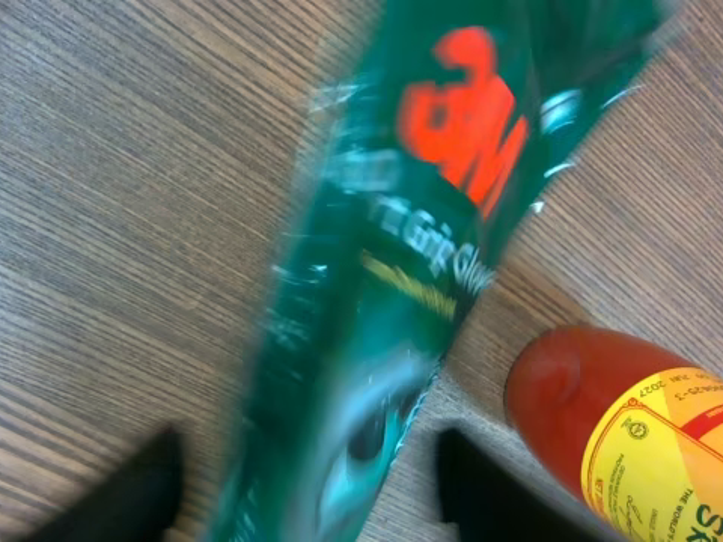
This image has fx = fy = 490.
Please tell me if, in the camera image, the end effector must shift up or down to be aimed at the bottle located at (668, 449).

Down

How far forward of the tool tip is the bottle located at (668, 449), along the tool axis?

0.030 m

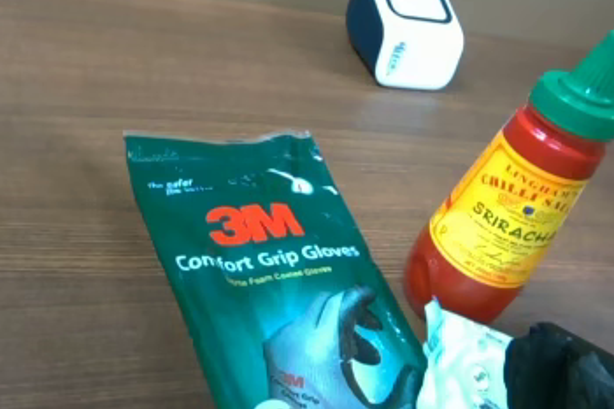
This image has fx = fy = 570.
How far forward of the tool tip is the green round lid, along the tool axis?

0.168 m

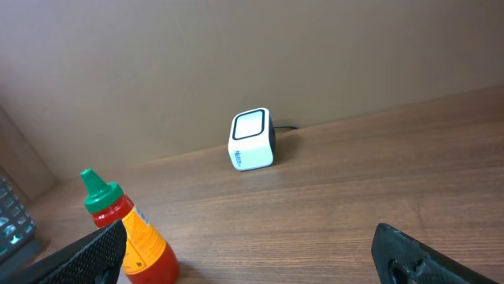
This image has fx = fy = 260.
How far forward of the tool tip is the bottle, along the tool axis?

0.145 m

